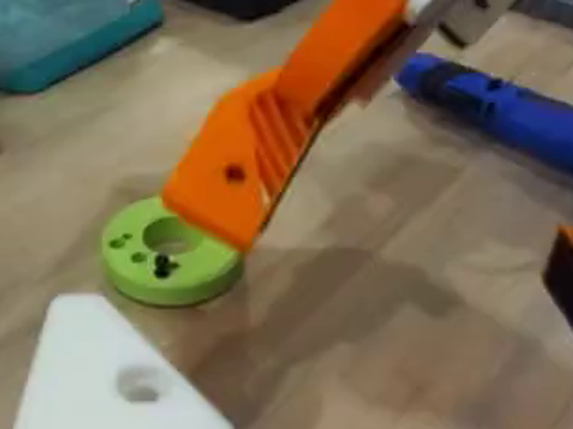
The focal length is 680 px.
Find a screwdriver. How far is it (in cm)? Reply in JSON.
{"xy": [532, 122], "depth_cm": 52.3}
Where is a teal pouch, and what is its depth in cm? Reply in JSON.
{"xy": [60, 6], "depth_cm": 61.0}
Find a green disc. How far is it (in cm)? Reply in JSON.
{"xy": [172, 267], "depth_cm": 39.8}
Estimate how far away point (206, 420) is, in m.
0.098
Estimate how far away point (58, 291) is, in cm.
40.8
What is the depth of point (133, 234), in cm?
42.1
